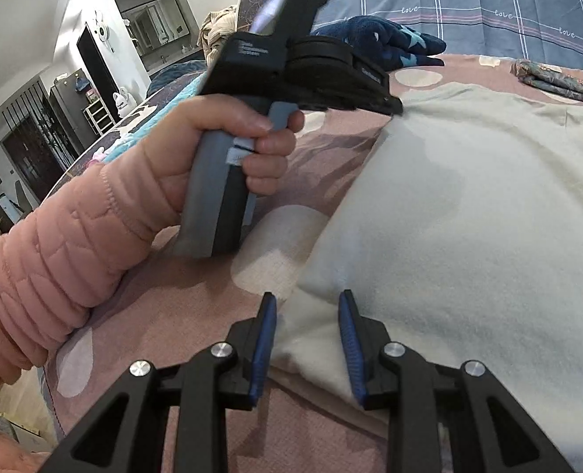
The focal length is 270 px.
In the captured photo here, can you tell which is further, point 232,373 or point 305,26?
point 305,26

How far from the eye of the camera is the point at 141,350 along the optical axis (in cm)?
13.4

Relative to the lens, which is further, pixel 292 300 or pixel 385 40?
pixel 385 40

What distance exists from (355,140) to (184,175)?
0.456 feet

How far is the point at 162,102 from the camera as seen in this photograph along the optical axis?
778 mm

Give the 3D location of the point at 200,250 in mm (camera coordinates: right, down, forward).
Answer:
(-52, 8, 150)

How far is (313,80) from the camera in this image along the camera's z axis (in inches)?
4.96

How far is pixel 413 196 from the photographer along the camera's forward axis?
13.0cm

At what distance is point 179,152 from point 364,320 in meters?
0.13

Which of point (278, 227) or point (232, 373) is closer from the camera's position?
point (232, 373)

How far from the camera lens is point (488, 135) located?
0.507ft

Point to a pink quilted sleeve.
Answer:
(58,251)

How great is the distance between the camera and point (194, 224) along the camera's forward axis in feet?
0.48

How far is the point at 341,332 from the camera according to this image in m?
0.10

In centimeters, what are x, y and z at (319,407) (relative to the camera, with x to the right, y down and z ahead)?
(1.0, 6.6, 8.9)

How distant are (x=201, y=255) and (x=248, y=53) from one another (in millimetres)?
112

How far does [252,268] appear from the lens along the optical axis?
14.8cm

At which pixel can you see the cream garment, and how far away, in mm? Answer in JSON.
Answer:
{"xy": [505, 233], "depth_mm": 92}

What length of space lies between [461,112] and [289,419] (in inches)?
9.70
